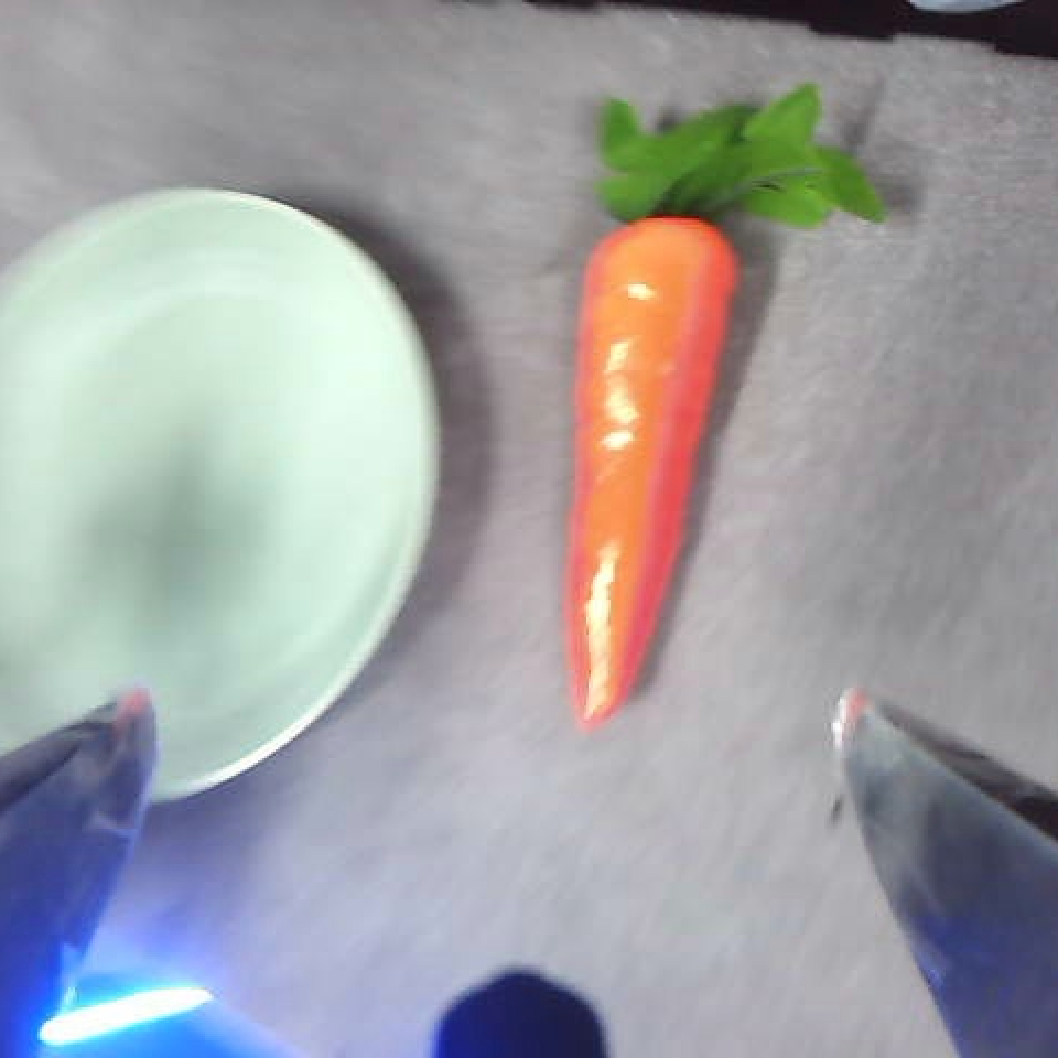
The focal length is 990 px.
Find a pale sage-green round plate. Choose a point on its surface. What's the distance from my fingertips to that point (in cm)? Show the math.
Where the fingertips would meet: pixel (503, 717), depth ≈ 13.4 cm
Pale sage-green round plate: pixel (170, 461), depth ≈ 34.6 cm
Forward = object depth − fingertip depth = 34.6 − 13.4 = 21.2 cm
Right of the fingertips ≈ -11.6 cm
Down from the fingertips ≈ -4.8 cm
Total distance = √(forward² + right² + down²) = √(21.2² + (-11.6)² + (-4.8)²) = 24.6 cm
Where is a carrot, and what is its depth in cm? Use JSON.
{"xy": [660, 276], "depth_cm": 26.6}
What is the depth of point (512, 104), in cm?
33.2
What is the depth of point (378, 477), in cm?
31.9
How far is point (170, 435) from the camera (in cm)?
34.8
